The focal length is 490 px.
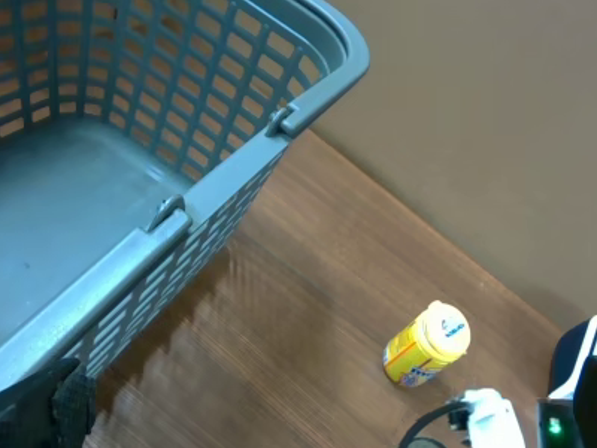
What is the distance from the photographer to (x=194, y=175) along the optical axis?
0.550 m

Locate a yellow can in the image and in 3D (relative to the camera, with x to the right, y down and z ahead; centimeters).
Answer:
(426, 347), at (12.6, 12.1, 46.9)

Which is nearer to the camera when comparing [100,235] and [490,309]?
[100,235]

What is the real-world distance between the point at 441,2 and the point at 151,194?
1.356ft

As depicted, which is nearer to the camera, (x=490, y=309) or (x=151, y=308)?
(x=151, y=308)

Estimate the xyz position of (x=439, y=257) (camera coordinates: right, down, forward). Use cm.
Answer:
(20.3, 4.8, 68.4)

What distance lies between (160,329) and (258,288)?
0.376 feet

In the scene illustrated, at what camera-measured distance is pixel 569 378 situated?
56.0cm

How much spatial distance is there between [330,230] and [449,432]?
0.906 feet

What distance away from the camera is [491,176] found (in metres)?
0.648

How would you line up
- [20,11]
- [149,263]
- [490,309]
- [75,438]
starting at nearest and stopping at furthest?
[75,438]
[149,263]
[20,11]
[490,309]

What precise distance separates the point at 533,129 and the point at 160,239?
539 millimetres

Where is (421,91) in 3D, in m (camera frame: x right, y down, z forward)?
(0.168, -0.180, 0.644)

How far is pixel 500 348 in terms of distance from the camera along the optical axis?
0.617m

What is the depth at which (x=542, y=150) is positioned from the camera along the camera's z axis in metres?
0.593

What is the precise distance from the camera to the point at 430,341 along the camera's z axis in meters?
0.465

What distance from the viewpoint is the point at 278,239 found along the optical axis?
594 mm

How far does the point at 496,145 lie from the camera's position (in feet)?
2.042
